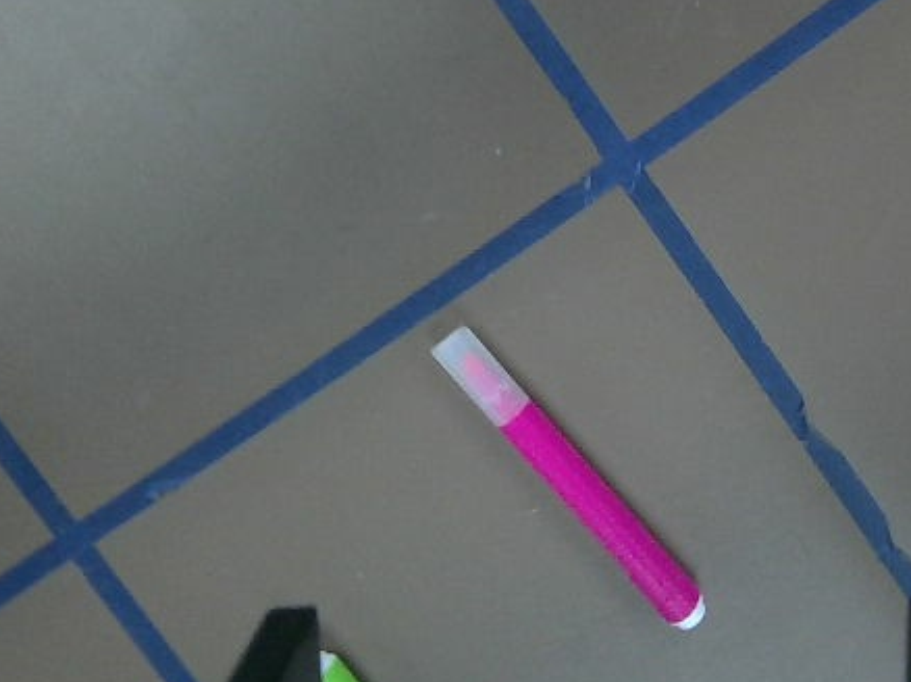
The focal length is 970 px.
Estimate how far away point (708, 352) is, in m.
0.337
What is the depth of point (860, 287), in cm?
33.3
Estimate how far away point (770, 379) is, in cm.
33.7
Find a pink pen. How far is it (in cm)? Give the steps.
Position in the image: (654, 572)
Opposite edges: (448, 337), (698, 621)
Span in pixels = √((698 - 448)² + (621 - 337)²) = 378 px
Physical span ≈ 13.4 cm
Depth = focal length × physical span / span in pixels = 970 × 13.4 / 378 = 34.4 cm
